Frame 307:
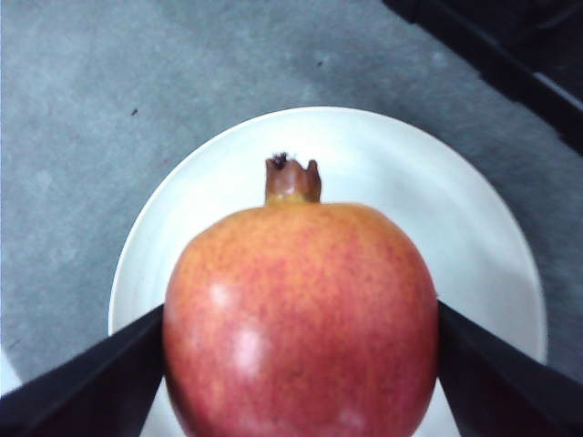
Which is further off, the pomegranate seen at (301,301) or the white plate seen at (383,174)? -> the white plate
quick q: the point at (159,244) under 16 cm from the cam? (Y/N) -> N
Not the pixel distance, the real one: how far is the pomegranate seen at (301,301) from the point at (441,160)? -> about 13.7 cm
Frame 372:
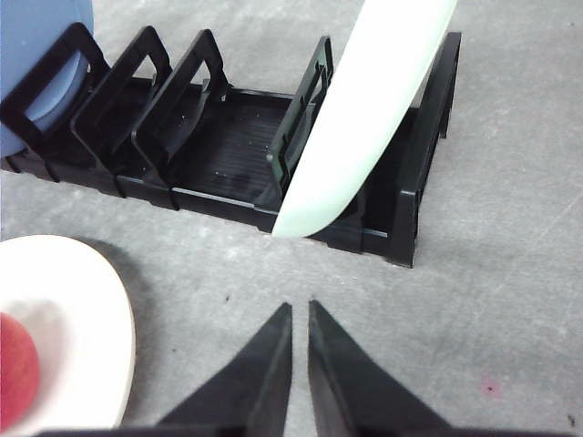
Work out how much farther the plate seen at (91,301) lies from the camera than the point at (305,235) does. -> about 7.7 cm
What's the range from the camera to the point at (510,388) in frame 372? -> about 21.1 cm
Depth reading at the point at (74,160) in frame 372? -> about 33.7 cm
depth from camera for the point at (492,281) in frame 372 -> about 24.0 cm
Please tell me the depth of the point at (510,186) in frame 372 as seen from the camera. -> about 27.0 cm
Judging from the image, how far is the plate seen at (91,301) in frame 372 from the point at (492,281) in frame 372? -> about 25.1 cm
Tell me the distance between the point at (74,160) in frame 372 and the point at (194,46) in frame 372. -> about 14.0 cm
